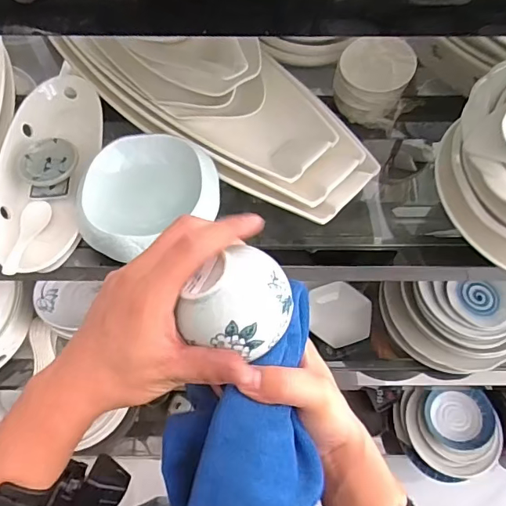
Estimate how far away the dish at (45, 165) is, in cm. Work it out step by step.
Opposite edges: (19, 162), (76, 162)
Physical size across the view ≈ 8.4 cm
Size in the image = 76 - 19 = 57 px
Focal length ≈ 460 px
Depth = focal length * physical size / size in the image = 460 * 8.4 / 57 = 67.8 cm
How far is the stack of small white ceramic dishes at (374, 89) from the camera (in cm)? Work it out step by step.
Opposite edges: (374, 37), (374, 128)
Physical size across the view ≈ 14.5 cm
Size in the image = 128 - 37 = 91 px
Depth = focal length * physical size / size in the image = 460 * 14.5 / 91 = 73.3 cm
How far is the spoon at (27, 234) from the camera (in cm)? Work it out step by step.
Opposite edges: (47, 201), (1, 272)
Physical size across the view ≈ 11.3 cm
Size in the image = sqrt((47 - 1)^2 + (272 - 201)^2) = 85 px
Depth = focal length * physical size / size in the image = 460 * 11.3 / 85 = 61.2 cm
